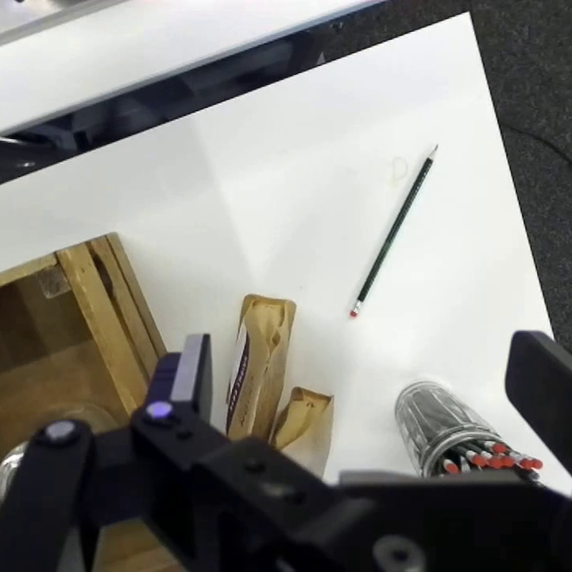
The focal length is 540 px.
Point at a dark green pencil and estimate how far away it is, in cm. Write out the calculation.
Position in the image: (429, 161)
Edge pixels: (351, 316), (436, 145)
Apparent size = sqrt((436 - 351)^2 + (316 - 145)^2) = 191 px
Actual size: about 18.9 cm
Depth = focal length * actual size / apparent size = 540 * 18.9 / 191 = 53.4 cm
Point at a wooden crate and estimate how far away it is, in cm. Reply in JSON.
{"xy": [33, 346], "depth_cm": 58.3}
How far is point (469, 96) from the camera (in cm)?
52.4
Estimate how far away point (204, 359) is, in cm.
14.1
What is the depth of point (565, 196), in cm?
125.8
